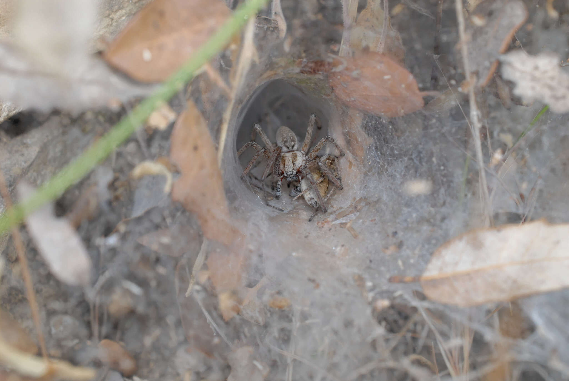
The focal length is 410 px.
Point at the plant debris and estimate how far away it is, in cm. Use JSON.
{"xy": [201, 177], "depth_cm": 9.9}
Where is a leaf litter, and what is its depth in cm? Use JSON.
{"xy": [57, 243], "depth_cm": 9.0}
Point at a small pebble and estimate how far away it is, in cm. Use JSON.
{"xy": [116, 358], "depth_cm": 10.2}
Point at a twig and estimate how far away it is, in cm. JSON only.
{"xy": [238, 81], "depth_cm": 10.6}
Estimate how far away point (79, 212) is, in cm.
9.5
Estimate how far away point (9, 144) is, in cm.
11.1
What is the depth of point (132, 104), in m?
0.094
